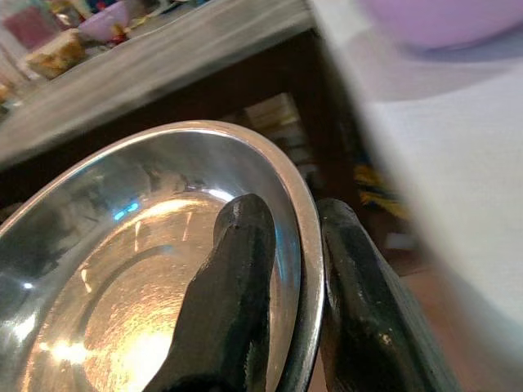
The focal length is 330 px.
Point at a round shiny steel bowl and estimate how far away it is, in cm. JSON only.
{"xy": [102, 252], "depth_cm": 16.8}
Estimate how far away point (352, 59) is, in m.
0.254
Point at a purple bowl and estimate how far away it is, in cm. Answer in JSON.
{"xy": [96, 26], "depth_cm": 85.1}
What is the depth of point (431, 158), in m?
0.147
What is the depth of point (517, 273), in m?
0.099
